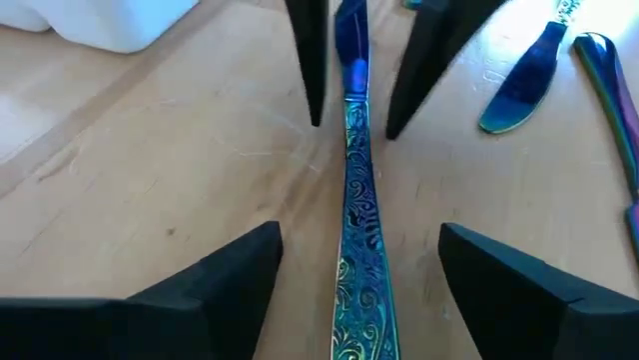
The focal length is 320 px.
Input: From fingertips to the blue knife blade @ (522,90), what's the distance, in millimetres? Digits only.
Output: 124
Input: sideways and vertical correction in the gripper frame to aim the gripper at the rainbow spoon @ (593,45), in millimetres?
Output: right 146 / up 67
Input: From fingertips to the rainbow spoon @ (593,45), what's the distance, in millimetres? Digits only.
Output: 191
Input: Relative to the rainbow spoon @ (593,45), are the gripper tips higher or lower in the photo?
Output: lower
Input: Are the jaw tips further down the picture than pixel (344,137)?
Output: yes
